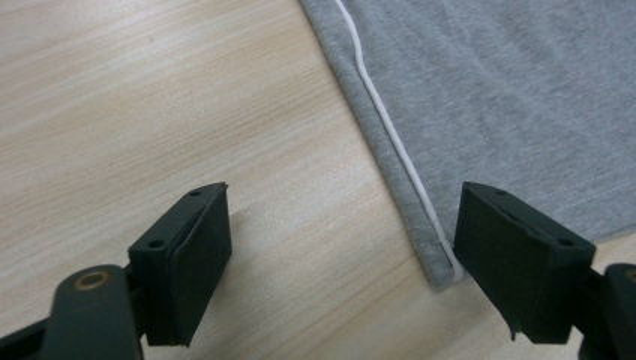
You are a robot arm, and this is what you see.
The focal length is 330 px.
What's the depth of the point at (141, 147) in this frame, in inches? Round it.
Roughly 5 inches.
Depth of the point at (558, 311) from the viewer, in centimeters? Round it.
Roughly 7 centimeters.
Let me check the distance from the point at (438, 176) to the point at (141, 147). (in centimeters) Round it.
Roughly 12 centimeters.
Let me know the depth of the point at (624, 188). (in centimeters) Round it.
Roughly 14 centimeters.
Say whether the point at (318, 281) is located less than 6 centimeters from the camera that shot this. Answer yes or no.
No.
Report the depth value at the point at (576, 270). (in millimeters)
Roughly 65 millimeters.
